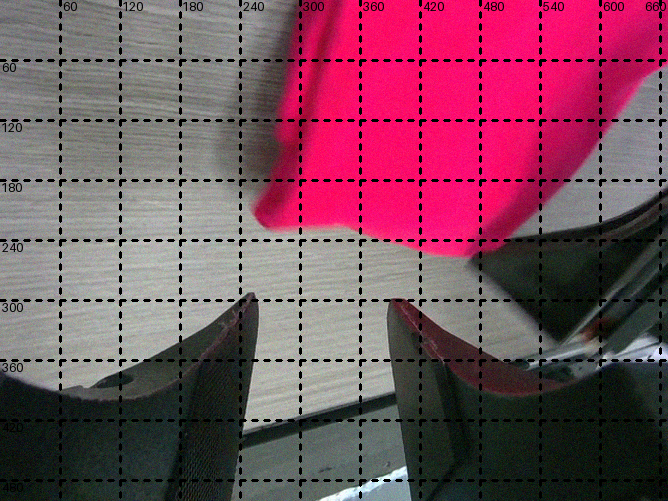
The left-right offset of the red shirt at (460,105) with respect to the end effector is 72 mm right.
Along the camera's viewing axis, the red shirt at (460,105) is 220 mm out.
